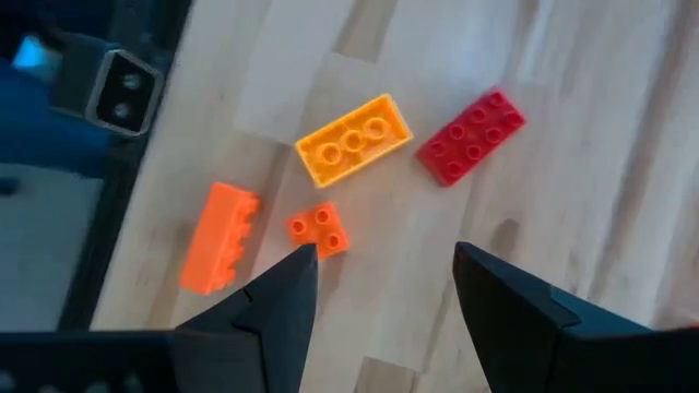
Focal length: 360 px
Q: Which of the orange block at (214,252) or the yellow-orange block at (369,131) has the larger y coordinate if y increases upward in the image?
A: The yellow-orange block.
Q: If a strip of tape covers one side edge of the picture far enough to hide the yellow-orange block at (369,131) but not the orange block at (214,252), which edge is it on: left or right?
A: Right.
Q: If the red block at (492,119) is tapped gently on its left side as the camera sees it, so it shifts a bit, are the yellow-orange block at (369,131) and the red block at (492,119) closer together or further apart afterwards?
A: Further apart.
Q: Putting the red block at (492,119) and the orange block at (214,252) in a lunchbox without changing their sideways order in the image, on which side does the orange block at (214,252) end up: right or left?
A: Left.
